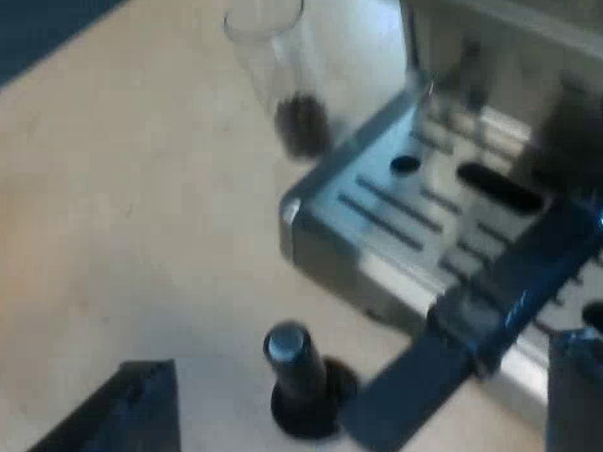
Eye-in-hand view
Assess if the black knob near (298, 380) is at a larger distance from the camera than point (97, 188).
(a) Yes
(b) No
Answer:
b
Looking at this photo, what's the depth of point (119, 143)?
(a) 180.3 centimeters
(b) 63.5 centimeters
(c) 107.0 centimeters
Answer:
b
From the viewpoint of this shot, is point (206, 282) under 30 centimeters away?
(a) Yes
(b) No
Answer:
b
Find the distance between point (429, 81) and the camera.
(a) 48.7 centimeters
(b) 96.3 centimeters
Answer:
a
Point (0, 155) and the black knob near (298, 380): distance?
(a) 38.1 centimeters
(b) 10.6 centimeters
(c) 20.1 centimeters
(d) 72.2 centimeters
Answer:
a
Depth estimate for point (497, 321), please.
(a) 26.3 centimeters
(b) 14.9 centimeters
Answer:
a
